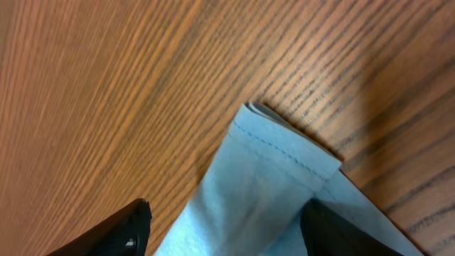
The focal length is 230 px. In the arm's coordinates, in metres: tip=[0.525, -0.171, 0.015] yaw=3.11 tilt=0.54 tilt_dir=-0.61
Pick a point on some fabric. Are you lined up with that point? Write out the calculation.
Fabric: at (272, 170)
Spot straight below the gripper: (238, 198)
Gap right in the picture ≈ 0.016 m
Gap up in the picture ≈ 0.017 m
Picture right, in the arm's axes = (cos(yaw), sin(yaw)) = (cos(3.11), sin(3.11)) = (-1.000, 0.032)
Picture up, in the arm's axes = (-sin(yaw), cos(yaw)) = (-0.032, -1.000)
Move = gap right × picture right + gap up × picture up = 0.016 × (-1.000, 0.032) + 0.017 × (-0.032, -1.000) = (-0.017, -0.016) m
New position = tip + move = (0.525, -0.171) + (-0.017, -0.016) = (0.508, -0.187) m
Distance to move = √((-0.017)² + (-0.016)²) = 0.023 m
Lined up (within 0.02 m)? 0.023 ≥ 0.02, so no
